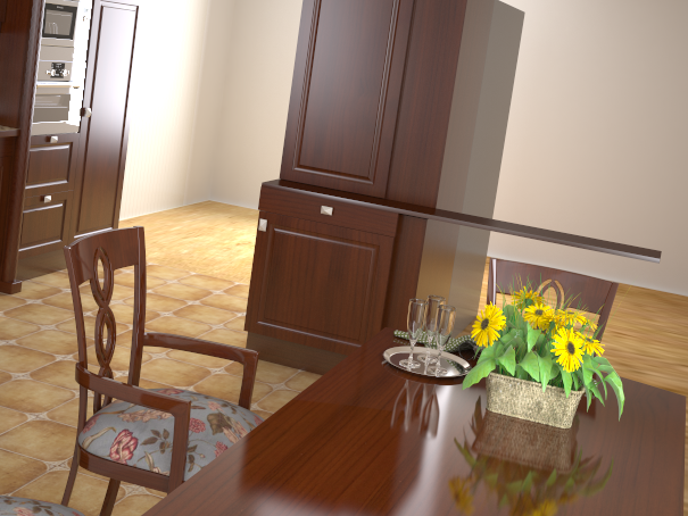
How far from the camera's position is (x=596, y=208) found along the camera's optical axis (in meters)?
7.37

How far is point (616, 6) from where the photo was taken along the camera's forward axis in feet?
23.3

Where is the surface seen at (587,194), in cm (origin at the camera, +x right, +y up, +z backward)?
(180, 47, -738)

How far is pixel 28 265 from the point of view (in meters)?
5.27

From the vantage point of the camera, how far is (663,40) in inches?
277

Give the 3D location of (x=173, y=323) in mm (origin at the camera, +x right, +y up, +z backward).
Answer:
(-818, -309, -4907)

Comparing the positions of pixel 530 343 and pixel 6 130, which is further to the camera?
pixel 6 130

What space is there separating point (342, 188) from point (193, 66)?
11.9ft

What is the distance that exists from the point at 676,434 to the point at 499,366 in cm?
39

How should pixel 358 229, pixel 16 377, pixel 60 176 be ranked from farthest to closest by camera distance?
pixel 60 176, pixel 358 229, pixel 16 377

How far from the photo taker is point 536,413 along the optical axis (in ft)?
6.70

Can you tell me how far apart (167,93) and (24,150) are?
2.59 metres

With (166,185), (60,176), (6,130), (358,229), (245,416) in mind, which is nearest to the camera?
(245,416)

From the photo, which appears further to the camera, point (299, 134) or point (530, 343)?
point (299, 134)

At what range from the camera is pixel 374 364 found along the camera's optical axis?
227 cm

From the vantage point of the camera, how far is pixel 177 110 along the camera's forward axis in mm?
7558

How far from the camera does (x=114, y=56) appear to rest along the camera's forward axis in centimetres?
554

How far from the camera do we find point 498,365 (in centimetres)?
214

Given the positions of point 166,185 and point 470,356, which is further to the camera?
point 166,185

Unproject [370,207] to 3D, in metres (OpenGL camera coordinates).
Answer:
(0.11, 0.21, -4.20)

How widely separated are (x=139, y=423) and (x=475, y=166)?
3085 mm

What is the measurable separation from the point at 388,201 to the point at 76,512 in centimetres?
263

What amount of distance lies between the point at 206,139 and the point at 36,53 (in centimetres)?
335
